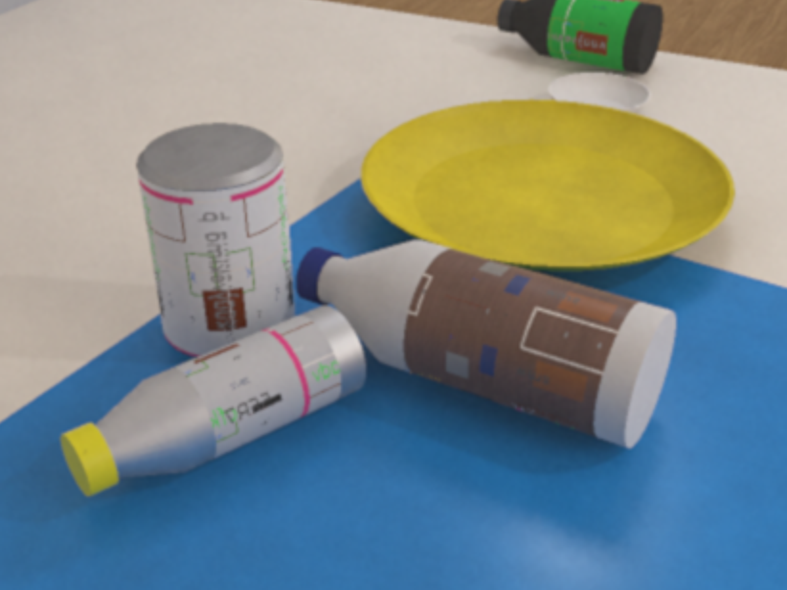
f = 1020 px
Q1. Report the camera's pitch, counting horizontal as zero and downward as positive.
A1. Around 33 deg.

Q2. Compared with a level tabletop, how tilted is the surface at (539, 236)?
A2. Around 0 deg.

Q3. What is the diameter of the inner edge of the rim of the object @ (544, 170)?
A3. Around 238 mm.

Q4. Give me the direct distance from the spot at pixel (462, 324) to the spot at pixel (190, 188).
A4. Around 146 mm.

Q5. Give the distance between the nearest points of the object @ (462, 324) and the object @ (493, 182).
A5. Around 37 mm.

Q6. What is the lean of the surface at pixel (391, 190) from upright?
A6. Around 61 deg.

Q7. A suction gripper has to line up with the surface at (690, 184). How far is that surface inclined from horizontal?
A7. Around 28 deg.

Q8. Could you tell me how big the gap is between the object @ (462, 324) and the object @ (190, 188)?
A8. Around 4 mm.

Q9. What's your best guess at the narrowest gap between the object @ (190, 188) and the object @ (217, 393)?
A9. Around 21 mm.

